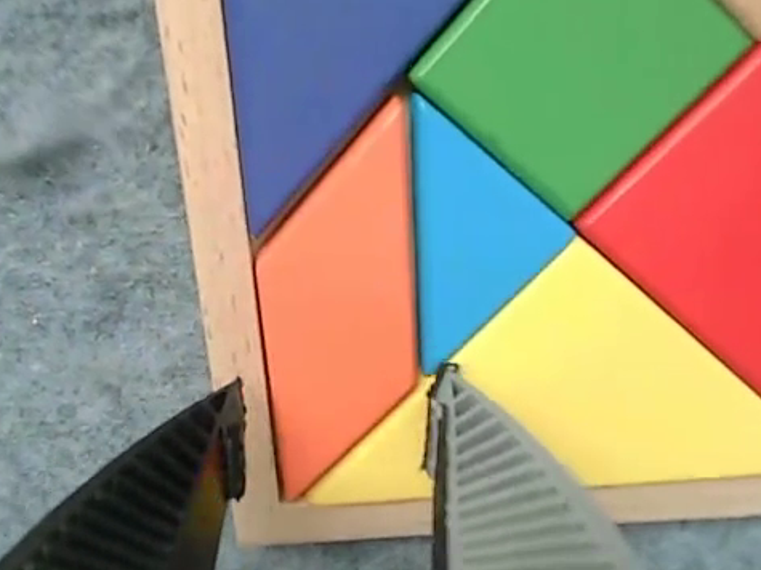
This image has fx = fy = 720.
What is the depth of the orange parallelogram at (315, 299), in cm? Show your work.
Real span ≈ 2.6 cm
Endpoints: (258, 302), (413, 294)
Span in pixels = √((413 − 258)² + (302 − 294)²) = 155 px
Distance from the camera = focal length × real span / span in pixels = 720 × 2.6 / 155 = 12.1 cm
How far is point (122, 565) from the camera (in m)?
0.09
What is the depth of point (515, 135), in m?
0.11
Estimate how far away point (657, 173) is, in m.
0.11
